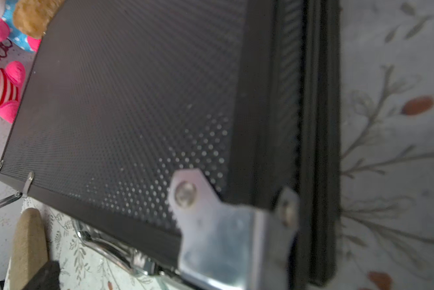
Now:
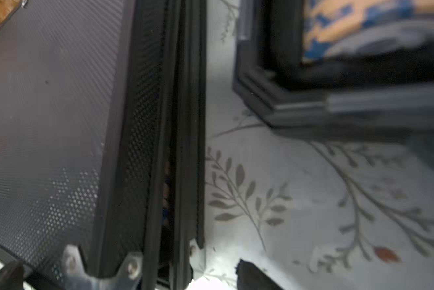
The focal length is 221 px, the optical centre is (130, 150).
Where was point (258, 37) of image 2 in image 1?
moved
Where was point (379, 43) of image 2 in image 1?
out of view
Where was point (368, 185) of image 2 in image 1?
out of view
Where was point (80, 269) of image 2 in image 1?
moved
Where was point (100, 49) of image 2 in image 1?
out of view
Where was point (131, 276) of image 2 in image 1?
moved
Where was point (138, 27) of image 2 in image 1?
out of view
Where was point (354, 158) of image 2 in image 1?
out of view
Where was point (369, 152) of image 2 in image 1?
out of view
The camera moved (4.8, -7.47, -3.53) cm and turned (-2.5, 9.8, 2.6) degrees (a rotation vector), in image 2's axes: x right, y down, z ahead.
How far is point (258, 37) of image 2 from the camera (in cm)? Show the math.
Match in image 1: it moved, so can't triangulate
Depth ≈ 8.0 cm
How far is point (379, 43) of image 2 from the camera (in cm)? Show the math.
Match in image 1: out of view, so can't triangulate
Depth ≈ 6.6 cm
